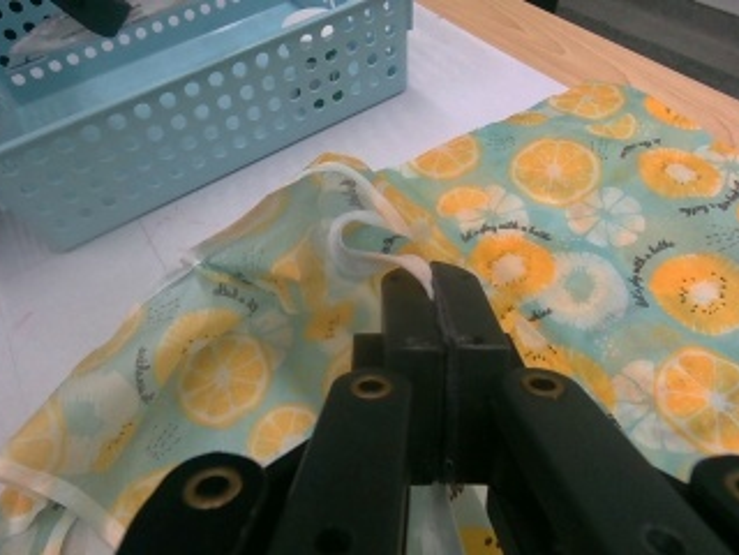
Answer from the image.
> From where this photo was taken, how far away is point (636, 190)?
28.0cm
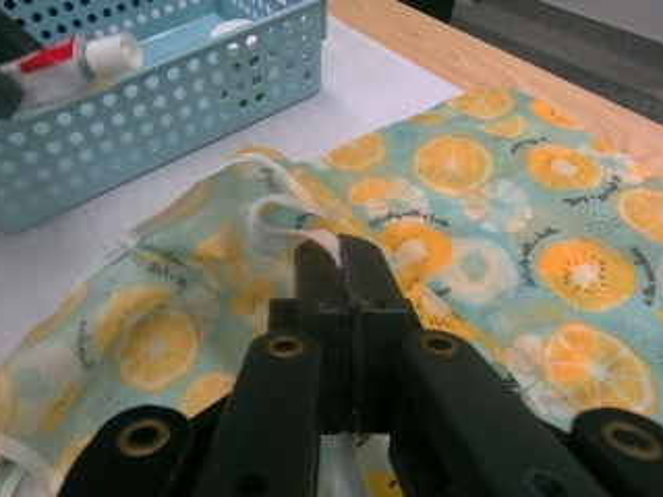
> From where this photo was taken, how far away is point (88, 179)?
30.3cm
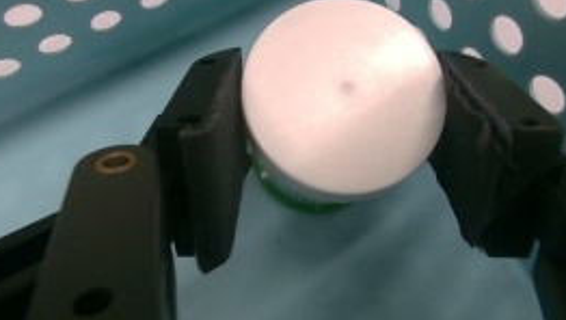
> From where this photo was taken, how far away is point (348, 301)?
13.5cm
